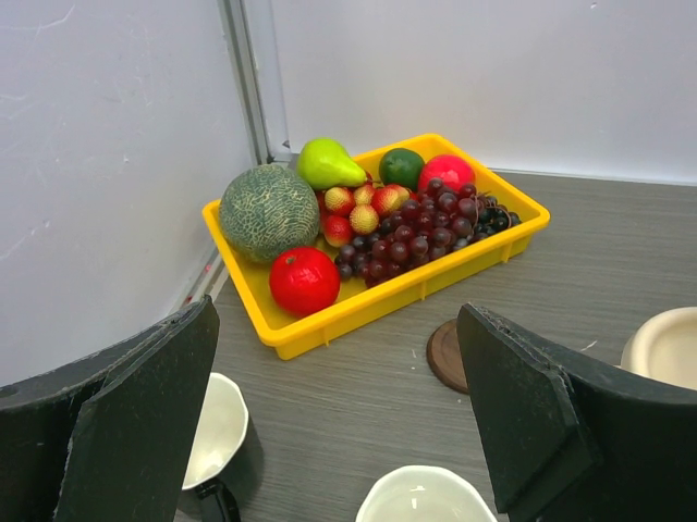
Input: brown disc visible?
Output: yep
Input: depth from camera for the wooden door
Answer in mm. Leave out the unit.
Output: not in frame
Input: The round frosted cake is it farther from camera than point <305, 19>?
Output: not in frame
